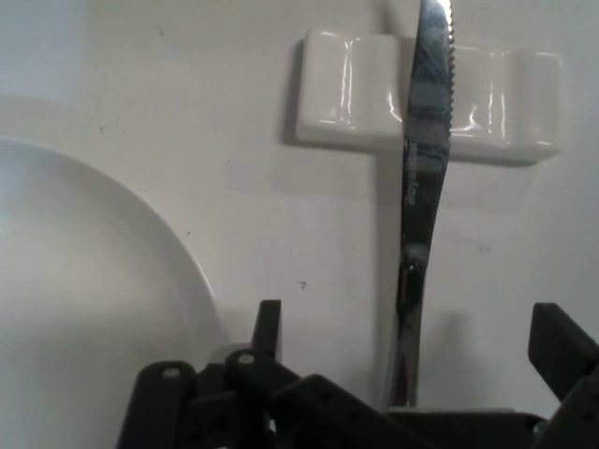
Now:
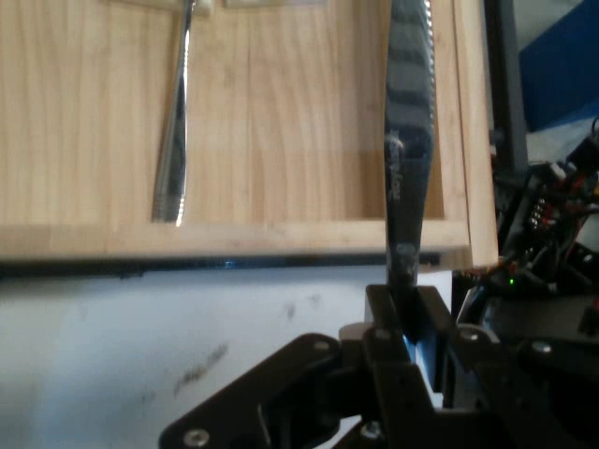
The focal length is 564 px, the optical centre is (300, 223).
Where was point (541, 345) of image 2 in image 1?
on the gripper
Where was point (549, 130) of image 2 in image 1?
out of view
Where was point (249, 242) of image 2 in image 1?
out of view
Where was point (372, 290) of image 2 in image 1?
on the gripper
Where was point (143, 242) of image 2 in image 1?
out of view
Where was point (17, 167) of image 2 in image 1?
out of view
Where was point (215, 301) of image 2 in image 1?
out of view
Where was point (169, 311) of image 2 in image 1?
out of view
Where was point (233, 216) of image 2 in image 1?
out of view
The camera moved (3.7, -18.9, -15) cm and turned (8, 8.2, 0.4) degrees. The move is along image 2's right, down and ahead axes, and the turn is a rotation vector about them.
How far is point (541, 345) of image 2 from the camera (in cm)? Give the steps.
Match in image 1: it moves with the camera, so can't triangulate
Estimated depth: about 13.8 cm
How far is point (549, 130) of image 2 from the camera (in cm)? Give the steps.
Match in image 1: out of view, so can't triangulate
Estimated depth: about 129.0 cm
